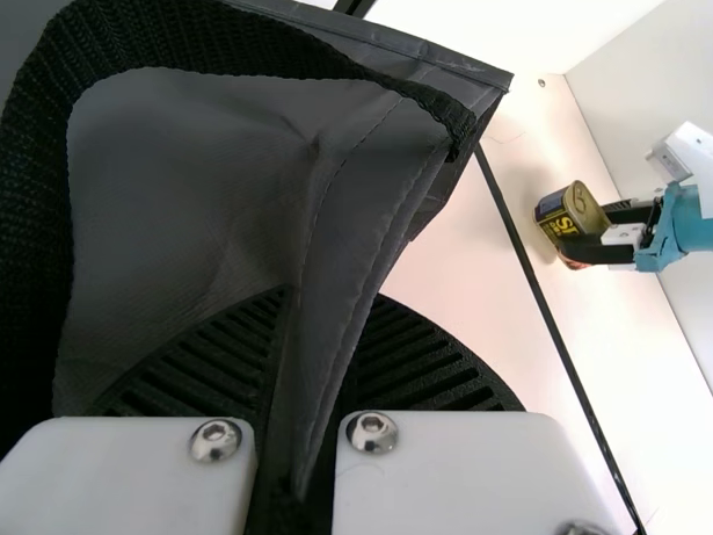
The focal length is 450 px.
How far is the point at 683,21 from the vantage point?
1.980 ft

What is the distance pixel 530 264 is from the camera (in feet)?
1.756

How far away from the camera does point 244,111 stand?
0.701 ft

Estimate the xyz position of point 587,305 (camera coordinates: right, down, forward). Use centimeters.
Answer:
(29.2, 4.8, 57.2)

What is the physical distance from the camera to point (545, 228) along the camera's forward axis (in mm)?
544

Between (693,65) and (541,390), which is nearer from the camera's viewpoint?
(541,390)

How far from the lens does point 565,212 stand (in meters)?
0.512

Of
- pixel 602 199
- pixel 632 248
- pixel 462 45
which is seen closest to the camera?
pixel 632 248

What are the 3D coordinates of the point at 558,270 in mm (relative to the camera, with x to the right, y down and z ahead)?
(250, 4, 560)

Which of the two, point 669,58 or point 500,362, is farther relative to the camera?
point 669,58

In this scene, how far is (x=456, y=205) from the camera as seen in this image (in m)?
0.495

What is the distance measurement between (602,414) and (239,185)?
509 mm

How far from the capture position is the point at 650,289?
672 mm

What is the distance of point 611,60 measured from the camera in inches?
26.71

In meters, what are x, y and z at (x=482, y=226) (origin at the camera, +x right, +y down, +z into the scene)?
(0.142, -0.046, 0.508)

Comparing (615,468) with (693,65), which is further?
(693,65)

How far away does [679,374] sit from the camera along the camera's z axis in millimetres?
645

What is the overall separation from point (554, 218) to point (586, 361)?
0.174 meters

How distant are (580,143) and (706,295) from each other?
28.6cm

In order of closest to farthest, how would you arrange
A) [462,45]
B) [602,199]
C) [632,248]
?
[632,248] → [462,45] → [602,199]

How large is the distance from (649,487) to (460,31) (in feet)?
1.887

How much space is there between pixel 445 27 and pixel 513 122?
0.176 meters

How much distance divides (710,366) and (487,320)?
1.478 feet
